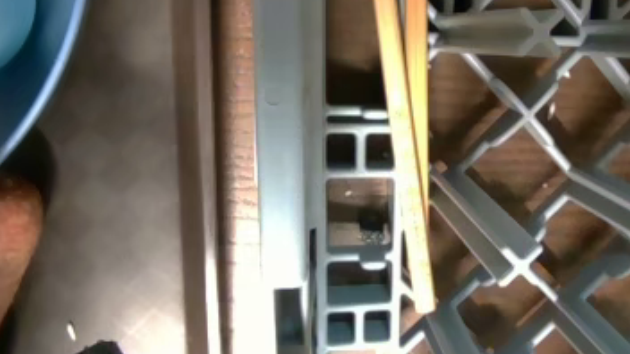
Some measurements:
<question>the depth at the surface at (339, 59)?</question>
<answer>Maybe 20.8 centimetres.</answer>
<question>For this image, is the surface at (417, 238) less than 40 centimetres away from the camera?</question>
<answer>yes</answer>
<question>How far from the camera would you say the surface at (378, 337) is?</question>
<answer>21.7 centimetres.</answer>
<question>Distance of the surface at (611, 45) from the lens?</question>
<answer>Approximately 17.5 centimetres.</answer>
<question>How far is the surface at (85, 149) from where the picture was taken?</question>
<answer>Roughly 21.4 centimetres.</answer>
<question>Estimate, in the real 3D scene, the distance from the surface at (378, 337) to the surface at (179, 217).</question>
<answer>Approximately 8.5 centimetres.</answer>
